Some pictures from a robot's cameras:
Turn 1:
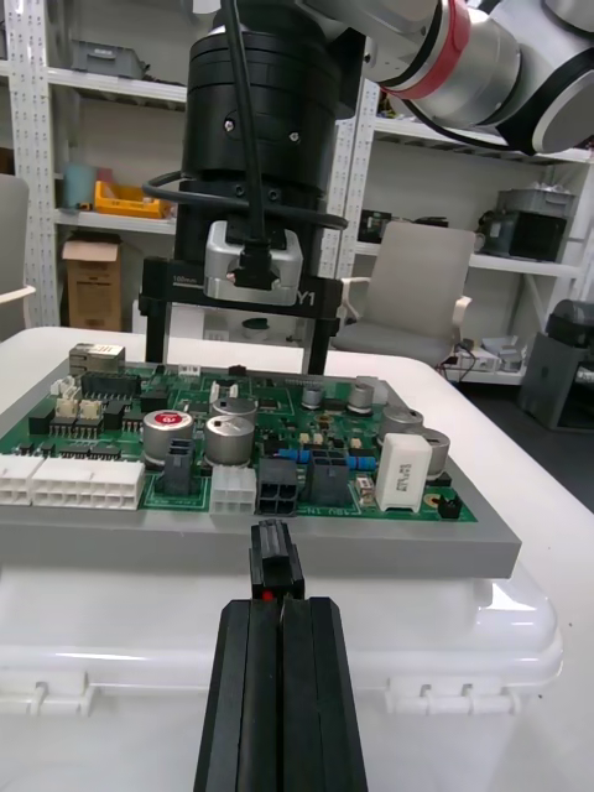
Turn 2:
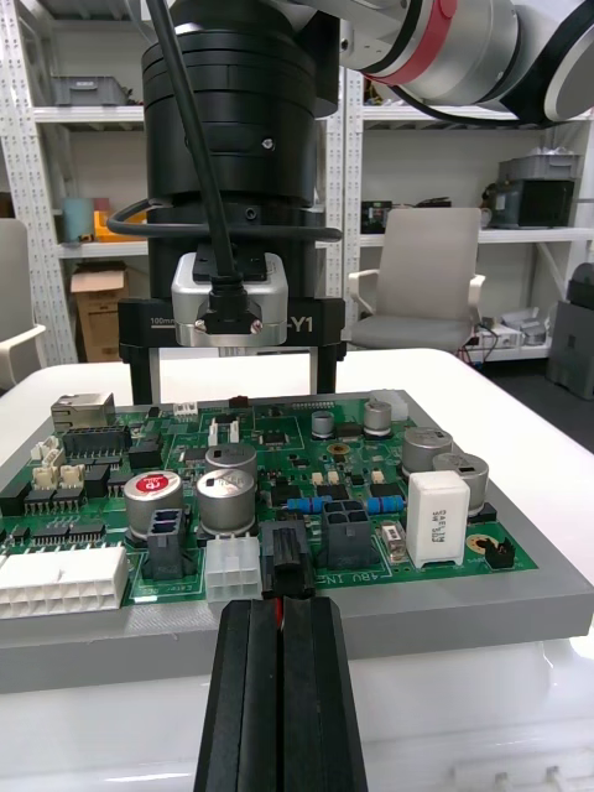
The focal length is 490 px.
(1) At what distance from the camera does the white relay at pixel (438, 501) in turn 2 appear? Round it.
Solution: 13 centimetres
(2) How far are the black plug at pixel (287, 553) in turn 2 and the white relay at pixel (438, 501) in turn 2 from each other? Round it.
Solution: 4 centimetres
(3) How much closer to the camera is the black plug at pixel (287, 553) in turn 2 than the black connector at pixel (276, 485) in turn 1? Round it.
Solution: 3 centimetres
